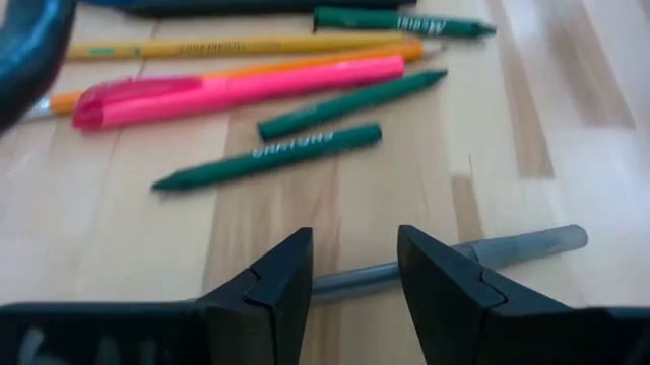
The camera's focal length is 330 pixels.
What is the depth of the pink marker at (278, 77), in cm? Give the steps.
Real size: about 12.9 cm
Endpoints: (74, 111), (403, 58)
Size in pixels = sqrt((403 - 74)^2 + (111 - 58)^2) = 333 px
Distance from the camera = focal length * real size / size in pixels = 330 * 12.9 / 333 = 12.8 cm
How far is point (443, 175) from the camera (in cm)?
12.1
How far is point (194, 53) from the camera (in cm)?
13.8
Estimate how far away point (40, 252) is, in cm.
10.7
